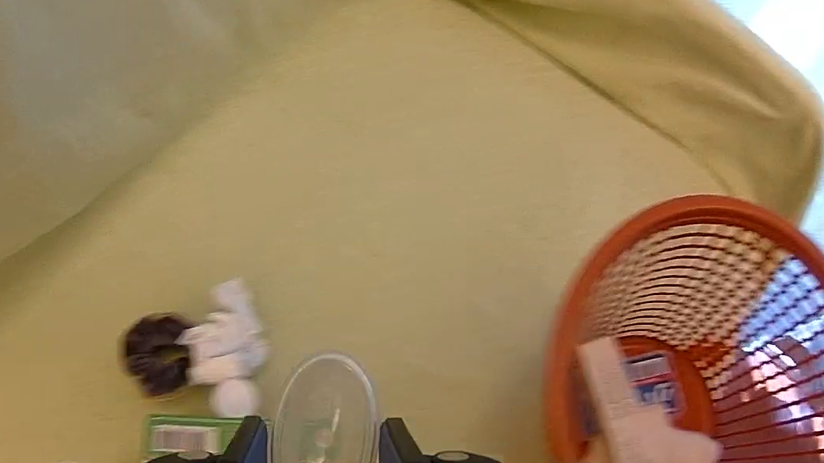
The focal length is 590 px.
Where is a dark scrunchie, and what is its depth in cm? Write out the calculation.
Location: (152, 357)
Opposite edges: (152, 396), (160, 313)
Size in the image = √((160 − 152)² + (396 − 313)²) = 83 px
Actual size ≈ 5.6 cm
Depth = focal length × actual size ÷ size in the image = 590 × 5.6 ÷ 83 = 39.8 cm
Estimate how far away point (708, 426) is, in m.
0.380
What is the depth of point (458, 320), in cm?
44.9
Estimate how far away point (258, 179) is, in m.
0.483
